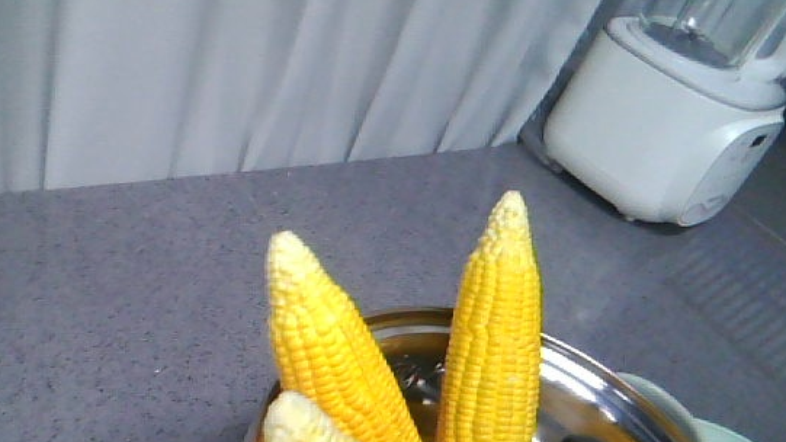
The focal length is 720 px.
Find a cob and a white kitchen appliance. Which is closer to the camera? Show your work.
Cob: pixel (487, 416), depth ≈ 34.6 cm
White kitchen appliance: pixel (669, 114), depth ≈ 76.0 cm
Compare the depths: 34.6 < 76.0
Closer: cob
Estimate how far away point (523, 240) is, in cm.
34.9
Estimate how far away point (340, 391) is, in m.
0.286
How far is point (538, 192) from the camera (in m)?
0.840
